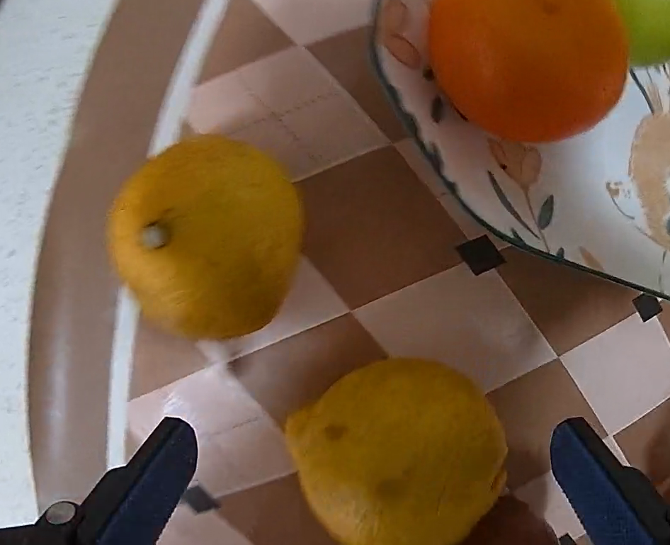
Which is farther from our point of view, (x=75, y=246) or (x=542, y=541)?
(x=75, y=246)

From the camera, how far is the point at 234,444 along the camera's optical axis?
0.497ft

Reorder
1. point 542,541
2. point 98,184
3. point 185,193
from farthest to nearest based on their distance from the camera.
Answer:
point 98,184, point 542,541, point 185,193

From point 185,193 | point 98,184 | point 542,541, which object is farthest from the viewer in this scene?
point 98,184

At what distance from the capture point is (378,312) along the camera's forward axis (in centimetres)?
14.9

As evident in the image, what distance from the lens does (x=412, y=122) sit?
116mm

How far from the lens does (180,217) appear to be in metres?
0.092

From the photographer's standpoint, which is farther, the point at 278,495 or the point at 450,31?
the point at 278,495

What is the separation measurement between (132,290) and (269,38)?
10.3cm

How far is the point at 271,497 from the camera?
0.501ft

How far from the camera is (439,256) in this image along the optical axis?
0.149 meters

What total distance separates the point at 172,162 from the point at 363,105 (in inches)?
2.96

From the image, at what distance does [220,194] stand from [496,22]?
8.1 cm

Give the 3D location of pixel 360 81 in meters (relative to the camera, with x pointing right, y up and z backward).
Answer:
(0.008, 0.069, -0.145)

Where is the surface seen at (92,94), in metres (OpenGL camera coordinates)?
(-0.099, 0.072, -0.145)

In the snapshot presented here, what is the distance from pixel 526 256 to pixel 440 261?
0.033m

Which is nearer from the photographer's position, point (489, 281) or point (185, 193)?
point (185, 193)

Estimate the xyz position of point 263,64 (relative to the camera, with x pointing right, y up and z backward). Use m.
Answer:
(-0.027, 0.076, -0.145)

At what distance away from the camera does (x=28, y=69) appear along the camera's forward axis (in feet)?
0.472

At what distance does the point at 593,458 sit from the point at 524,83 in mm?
93

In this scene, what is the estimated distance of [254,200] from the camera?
0.102 meters

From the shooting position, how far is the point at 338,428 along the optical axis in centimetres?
10.6

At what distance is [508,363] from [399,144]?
90 mm
